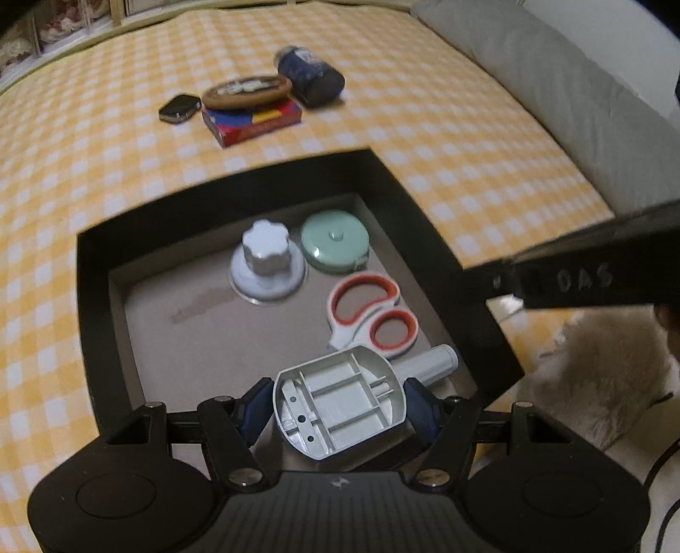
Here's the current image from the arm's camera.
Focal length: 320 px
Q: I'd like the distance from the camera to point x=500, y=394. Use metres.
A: 0.16
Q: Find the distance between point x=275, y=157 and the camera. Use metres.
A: 0.27
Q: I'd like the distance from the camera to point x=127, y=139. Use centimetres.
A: 24
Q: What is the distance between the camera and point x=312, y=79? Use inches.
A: 11
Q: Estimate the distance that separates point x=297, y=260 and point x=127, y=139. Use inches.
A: 10
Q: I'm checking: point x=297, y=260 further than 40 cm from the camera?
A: No.
